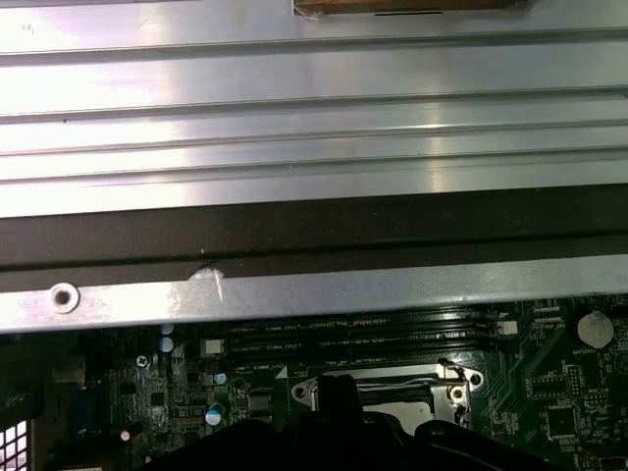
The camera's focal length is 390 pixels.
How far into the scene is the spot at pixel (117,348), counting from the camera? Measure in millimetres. About 204 millimetres.
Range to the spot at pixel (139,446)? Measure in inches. About 8 inches.
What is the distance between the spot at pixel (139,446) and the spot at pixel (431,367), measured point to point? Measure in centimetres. About 16 centimetres.
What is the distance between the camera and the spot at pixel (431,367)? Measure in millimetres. About 206 millimetres.
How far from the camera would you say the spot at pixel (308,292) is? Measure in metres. About 0.06 metres.
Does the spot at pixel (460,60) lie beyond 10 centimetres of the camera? Yes.
